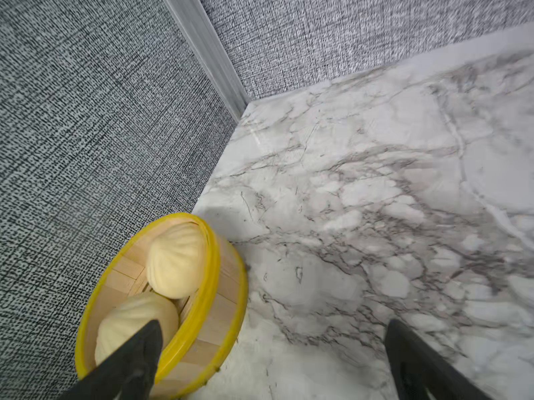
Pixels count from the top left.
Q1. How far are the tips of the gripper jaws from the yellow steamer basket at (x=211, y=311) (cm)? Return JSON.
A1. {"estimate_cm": 9.1}

